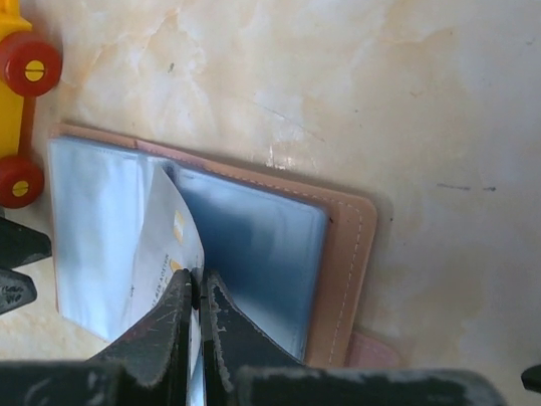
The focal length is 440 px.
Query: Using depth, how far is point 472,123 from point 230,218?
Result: ~7 cm
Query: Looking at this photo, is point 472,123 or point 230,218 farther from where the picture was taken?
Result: point 230,218
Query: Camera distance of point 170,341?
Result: ~8 cm
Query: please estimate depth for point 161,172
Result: ~15 cm
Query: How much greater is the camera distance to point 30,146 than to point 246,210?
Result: ~8 cm
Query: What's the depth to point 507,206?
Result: ~11 cm
